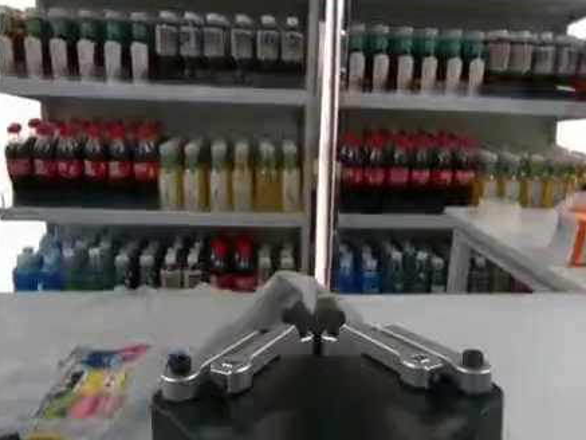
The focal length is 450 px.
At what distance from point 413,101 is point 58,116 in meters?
1.205

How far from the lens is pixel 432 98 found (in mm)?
1293

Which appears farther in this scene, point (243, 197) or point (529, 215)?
point (243, 197)

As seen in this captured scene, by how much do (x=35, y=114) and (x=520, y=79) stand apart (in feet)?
5.565

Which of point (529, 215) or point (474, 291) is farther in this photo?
point (474, 291)

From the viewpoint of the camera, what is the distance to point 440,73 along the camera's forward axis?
132.9 cm

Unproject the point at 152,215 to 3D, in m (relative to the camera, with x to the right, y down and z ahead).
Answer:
(-0.409, -0.013, 1.296)

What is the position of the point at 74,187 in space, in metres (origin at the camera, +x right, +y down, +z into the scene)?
(-0.643, -0.096, 1.313)

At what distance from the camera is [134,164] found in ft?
4.261

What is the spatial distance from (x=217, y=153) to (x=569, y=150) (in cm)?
118.4

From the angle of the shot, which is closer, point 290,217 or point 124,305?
point 124,305

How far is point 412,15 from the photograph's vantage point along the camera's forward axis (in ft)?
5.023

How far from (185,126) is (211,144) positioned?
0.842ft

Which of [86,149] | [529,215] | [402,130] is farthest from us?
[402,130]

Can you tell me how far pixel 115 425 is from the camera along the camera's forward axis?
34.6 cm

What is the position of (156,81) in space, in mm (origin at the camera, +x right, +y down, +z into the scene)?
(-393, -399, 1283)

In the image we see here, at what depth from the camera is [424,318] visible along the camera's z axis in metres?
0.542

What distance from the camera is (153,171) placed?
4.296ft

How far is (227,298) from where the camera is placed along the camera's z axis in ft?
1.894

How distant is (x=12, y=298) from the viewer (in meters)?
0.560

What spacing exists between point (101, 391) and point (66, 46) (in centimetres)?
115.3

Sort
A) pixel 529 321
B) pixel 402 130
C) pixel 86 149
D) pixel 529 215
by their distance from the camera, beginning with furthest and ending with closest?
pixel 402 130 > pixel 86 149 > pixel 529 215 > pixel 529 321

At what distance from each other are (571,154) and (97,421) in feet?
5.110
